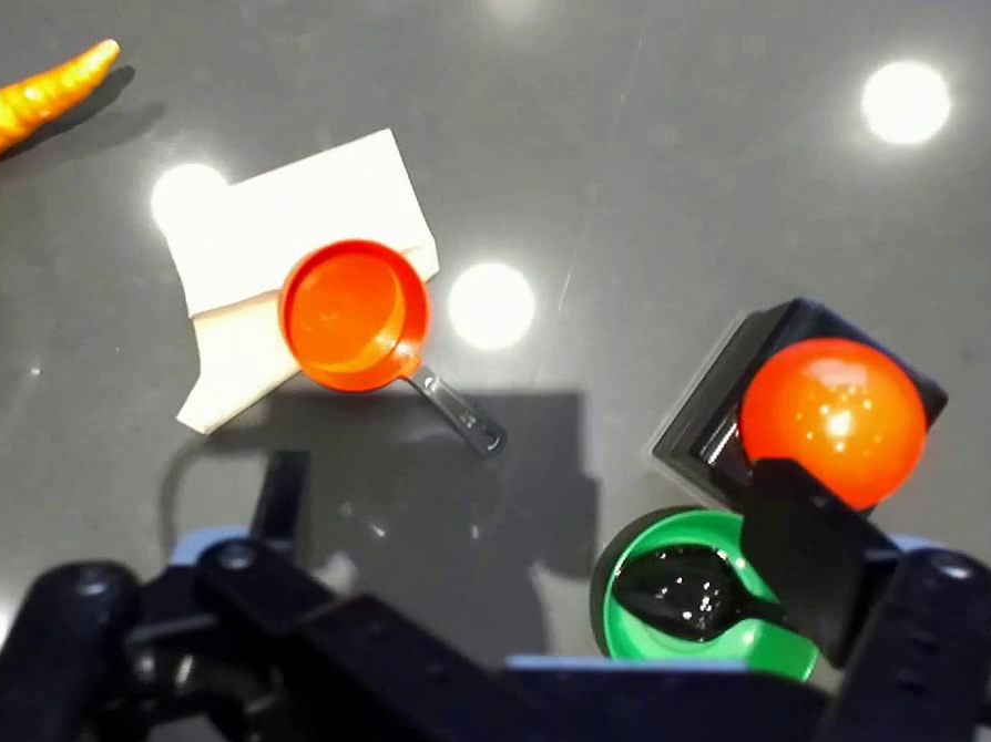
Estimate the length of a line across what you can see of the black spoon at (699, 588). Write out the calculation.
Physical span ≈ 5.7 cm
Endpoints: (694, 545), (706, 640)
Span in the image = √((706 - 694)² + (640 - 545)²) = 96 px
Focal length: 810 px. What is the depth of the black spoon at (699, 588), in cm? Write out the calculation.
Distance from the camera = focal length × physical span / span in the image = 810 × 5.7 / 96 = 48.1 cm
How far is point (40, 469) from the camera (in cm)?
54.0
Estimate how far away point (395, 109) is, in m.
0.559
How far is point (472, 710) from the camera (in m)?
0.079
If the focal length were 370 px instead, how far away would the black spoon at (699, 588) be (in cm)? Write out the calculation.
Distance from the camera = focal length × physical span / span in the image = 370 × 5.7 / 96 = 22.0 cm
